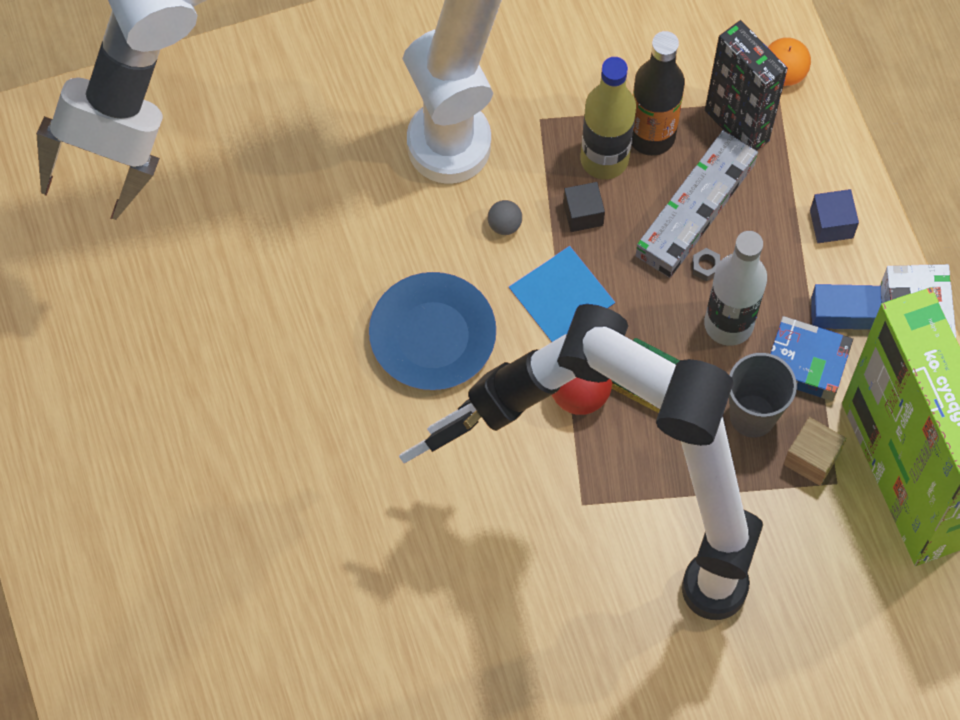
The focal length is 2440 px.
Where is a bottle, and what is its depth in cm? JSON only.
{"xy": [737, 292], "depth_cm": 278.4}
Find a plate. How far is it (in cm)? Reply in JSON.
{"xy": [432, 330], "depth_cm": 292.3}
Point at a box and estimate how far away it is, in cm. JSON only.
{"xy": [813, 356], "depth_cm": 288.5}
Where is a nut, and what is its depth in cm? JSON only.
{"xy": [705, 256], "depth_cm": 295.4}
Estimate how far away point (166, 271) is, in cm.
295.5
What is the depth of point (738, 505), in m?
2.523
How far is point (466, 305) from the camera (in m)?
2.929
